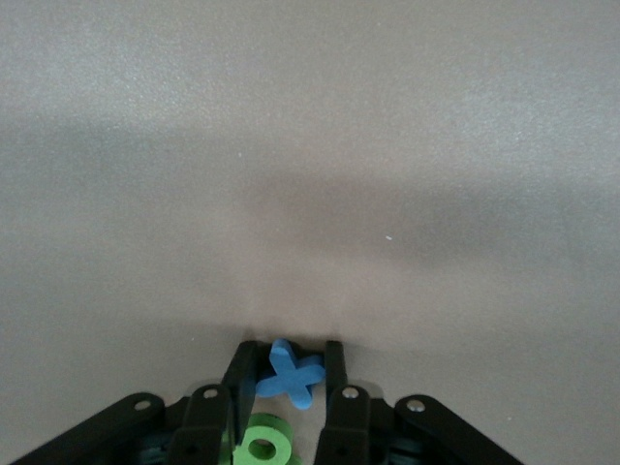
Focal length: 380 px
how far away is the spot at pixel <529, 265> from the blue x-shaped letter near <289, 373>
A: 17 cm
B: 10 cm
B: 10 cm
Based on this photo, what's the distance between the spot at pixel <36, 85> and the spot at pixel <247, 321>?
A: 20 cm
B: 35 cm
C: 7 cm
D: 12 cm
D: 12 cm
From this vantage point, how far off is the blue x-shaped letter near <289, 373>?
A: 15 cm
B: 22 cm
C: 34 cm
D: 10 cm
A: 15 cm
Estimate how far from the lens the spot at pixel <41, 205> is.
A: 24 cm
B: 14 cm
B: 14 cm
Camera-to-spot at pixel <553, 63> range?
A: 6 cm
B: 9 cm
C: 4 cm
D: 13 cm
D: 13 cm
